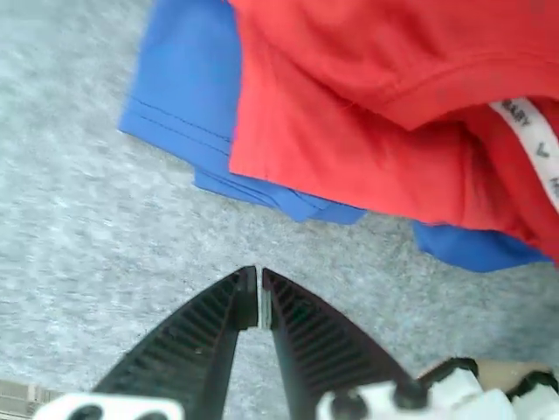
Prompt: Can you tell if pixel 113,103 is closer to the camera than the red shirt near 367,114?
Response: No

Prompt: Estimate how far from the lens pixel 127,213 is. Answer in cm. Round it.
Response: Approx. 20 centimeters

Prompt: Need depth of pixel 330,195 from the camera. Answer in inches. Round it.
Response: Approx. 6 inches

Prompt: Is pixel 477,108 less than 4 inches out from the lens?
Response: No

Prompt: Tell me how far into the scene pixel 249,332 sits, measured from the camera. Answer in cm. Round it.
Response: Approx. 23 centimeters

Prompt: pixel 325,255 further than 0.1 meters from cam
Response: Yes

